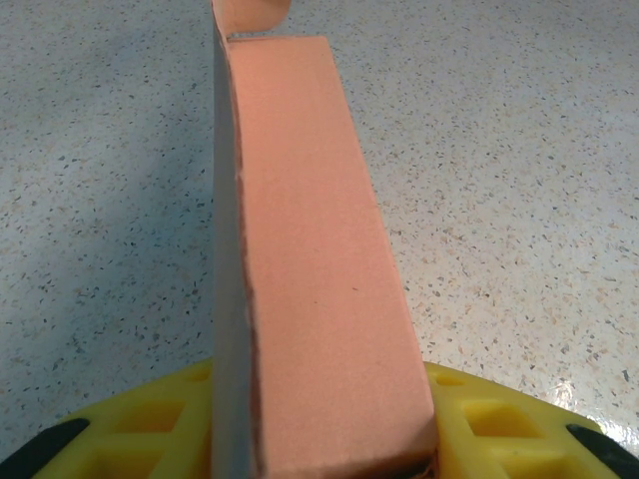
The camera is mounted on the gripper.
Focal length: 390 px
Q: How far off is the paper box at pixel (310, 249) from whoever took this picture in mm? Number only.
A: 84
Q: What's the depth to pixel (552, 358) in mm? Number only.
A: 192
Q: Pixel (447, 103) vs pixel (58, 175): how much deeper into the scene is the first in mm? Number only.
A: 52
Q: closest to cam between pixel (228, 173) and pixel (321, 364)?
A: pixel (321, 364)
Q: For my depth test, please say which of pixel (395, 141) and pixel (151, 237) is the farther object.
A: pixel (395, 141)
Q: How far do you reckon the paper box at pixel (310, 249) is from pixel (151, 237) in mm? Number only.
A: 170
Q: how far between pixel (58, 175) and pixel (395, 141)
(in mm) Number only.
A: 226
